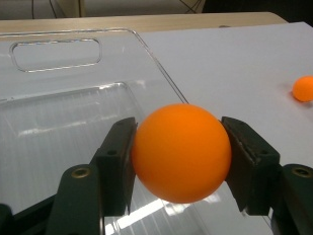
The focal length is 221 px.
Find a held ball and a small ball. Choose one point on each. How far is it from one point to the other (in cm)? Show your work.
Held ball: pixel (180, 152), depth ≈ 6.9 cm
Small ball: pixel (307, 88), depth ≈ 32.9 cm
Gap across the image ≈ 22.7 cm
Depth gap = 32.9 − 6.9 = 26.0 cm
Distance = √(gap across the image² + depth gap²) = √(22.7² + 26.0²) = 34.5 cm
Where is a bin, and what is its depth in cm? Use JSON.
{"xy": [44, 121], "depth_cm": 23.7}
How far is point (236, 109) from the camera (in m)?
0.311
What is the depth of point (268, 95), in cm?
34.6
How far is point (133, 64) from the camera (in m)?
0.275
